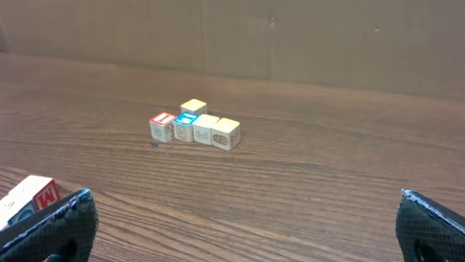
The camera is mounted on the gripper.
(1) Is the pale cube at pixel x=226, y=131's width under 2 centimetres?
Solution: no
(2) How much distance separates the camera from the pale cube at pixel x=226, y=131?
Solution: About 16.5 inches.
